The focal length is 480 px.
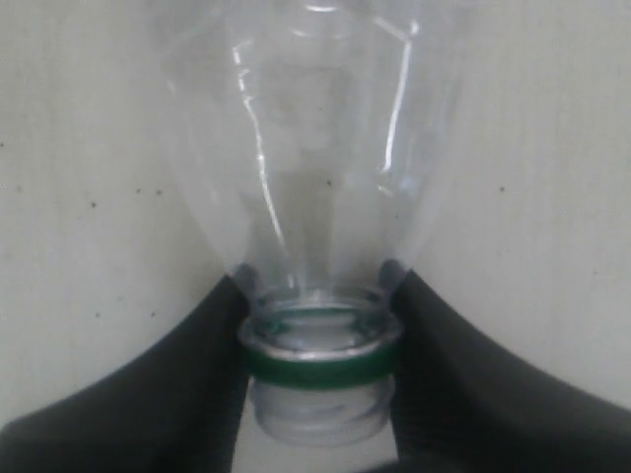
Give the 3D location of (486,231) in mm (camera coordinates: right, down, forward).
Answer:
(47, 4, 132)

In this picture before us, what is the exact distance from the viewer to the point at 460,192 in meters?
0.132

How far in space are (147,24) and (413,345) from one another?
0.104 metres

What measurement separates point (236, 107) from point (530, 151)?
0.080m

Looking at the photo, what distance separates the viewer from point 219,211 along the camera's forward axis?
0.134 meters

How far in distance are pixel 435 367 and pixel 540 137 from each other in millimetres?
77

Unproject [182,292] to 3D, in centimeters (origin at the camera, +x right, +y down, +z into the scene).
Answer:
(-3.6, 2.1, 13.3)

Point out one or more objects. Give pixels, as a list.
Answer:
- clear bottle [315, 148]
- green neck ring [317, 368]

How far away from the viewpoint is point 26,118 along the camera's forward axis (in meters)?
0.129

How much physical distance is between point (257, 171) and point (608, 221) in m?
0.095

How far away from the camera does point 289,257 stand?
13.2 cm

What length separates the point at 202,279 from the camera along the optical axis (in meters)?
0.134

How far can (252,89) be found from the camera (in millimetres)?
130

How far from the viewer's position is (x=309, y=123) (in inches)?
5.11

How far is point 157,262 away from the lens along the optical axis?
0.133 metres
